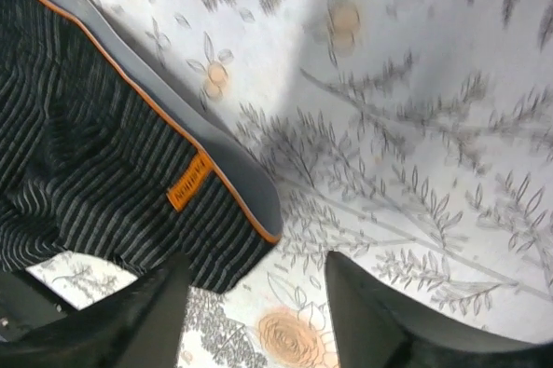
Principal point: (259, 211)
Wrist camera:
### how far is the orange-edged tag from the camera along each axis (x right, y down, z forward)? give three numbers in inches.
(-1.3, -0.4, 7.3)

